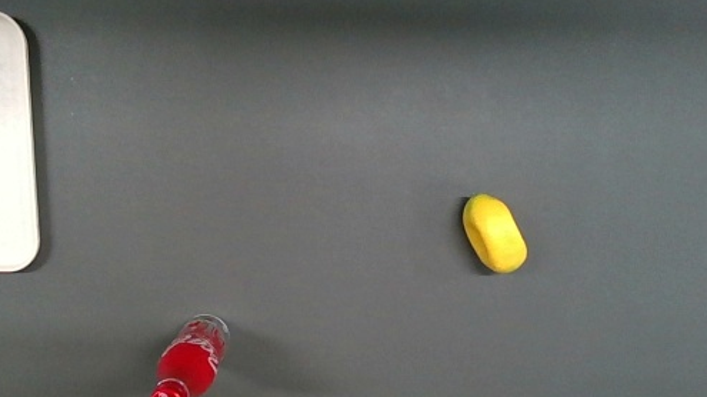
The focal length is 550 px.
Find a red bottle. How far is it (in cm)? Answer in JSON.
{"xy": [187, 367], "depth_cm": 47.4}
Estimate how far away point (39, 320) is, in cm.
61.2
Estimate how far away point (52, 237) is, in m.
0.60
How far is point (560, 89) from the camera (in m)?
0.57
